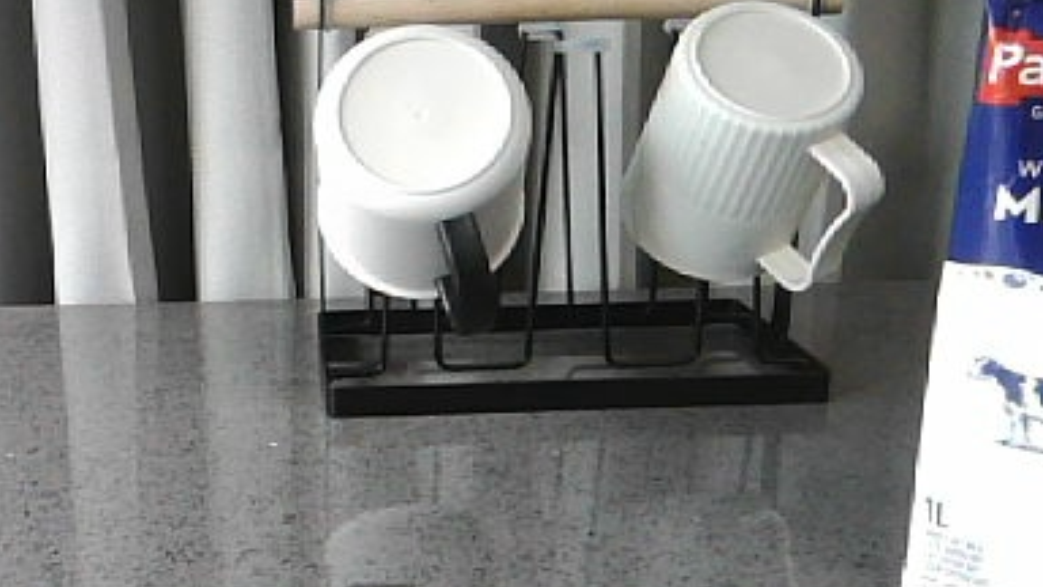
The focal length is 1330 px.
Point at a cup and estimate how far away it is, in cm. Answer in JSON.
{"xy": [759, 93], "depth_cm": 54.0}
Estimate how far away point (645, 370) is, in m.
0.637
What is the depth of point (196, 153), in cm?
77.7
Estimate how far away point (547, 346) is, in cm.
67.9
